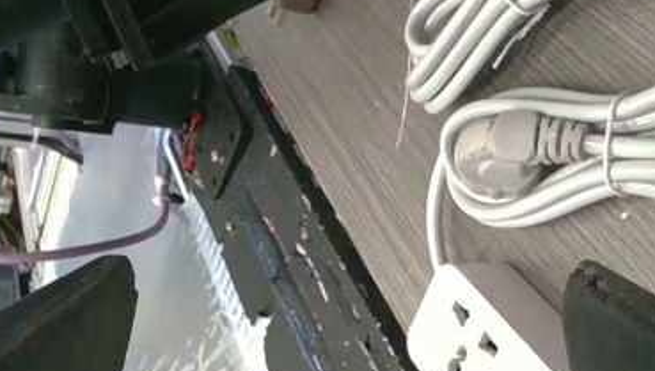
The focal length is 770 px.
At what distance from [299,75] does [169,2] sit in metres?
0.13

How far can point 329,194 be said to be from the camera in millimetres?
447

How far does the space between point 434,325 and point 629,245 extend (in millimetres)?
85

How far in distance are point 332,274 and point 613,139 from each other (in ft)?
0.71

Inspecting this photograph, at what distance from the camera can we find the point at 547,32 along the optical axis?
310 millimetres

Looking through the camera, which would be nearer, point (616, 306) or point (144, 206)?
point (616, 306)

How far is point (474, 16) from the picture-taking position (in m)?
0.30

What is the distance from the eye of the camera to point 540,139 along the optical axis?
10.57 inches

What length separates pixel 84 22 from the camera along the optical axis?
362mm

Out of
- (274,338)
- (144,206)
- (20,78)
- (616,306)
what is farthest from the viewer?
(144,206)

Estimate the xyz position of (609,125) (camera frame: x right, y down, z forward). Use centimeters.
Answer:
(9.5, -2.0, 25.5)

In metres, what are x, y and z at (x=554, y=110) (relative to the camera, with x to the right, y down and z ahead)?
(0.082, -0.027, 0.273)

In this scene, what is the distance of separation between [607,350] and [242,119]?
439 millimetres

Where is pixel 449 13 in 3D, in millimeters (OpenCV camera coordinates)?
(54, -76, 335)

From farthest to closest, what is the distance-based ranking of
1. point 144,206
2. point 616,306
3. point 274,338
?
point 144,206 > point 274,338 > point 616,306

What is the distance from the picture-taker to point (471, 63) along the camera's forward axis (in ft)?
1.01

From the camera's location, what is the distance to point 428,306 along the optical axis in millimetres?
316

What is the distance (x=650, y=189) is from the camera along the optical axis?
0.819 feet

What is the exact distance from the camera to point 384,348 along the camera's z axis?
0.39 m

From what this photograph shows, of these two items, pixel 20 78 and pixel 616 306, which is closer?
pixel 616 306

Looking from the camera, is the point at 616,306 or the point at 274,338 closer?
the point at 616,306

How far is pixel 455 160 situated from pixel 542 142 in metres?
0.04

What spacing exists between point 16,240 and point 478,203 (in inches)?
46.59
